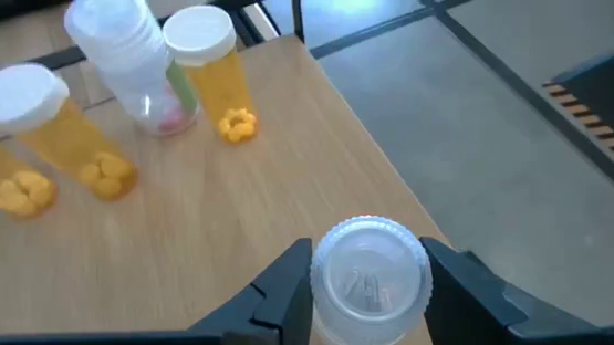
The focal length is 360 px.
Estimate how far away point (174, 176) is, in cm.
17.6
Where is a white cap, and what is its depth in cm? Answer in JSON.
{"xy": [199, 29], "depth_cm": 13.3}
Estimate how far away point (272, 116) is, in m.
0.192
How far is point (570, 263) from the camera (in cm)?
115.1
